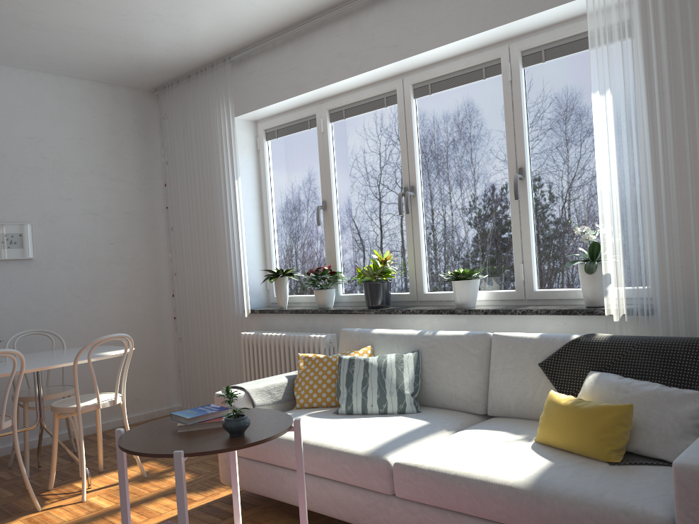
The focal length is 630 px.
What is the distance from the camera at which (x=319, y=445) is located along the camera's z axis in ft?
9.25

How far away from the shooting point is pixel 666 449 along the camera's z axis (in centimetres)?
220

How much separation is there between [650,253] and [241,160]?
10.5 ft

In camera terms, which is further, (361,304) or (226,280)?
(226,280)

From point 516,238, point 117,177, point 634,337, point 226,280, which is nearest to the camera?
point 634,337

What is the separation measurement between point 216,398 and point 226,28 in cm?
254

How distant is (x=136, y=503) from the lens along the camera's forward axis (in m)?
3.43

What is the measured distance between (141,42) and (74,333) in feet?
7.63

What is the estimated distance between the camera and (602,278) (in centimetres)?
311

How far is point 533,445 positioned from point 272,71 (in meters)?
3.28

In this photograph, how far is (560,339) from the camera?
287 cm

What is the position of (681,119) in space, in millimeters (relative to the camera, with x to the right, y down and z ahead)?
(1428, -614, 2709)

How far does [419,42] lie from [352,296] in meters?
1.76

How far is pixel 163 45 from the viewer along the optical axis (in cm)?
457

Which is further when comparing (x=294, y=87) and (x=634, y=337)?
(x=294, y=87)

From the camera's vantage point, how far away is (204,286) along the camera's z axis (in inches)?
205

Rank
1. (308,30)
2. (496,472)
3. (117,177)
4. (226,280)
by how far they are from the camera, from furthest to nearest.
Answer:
(117,177) → (226,280) → (308,30) → (496,472)

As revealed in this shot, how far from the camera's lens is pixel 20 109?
4.83m

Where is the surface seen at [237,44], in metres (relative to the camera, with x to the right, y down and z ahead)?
(-0.83, -1.60, 4.64)

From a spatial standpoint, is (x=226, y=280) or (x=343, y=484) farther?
(x=226, y=280)

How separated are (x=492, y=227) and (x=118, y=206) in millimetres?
3279

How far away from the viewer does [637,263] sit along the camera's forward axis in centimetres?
286

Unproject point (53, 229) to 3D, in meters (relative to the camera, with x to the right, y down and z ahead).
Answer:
(-2.34, -0.26, 4.96)
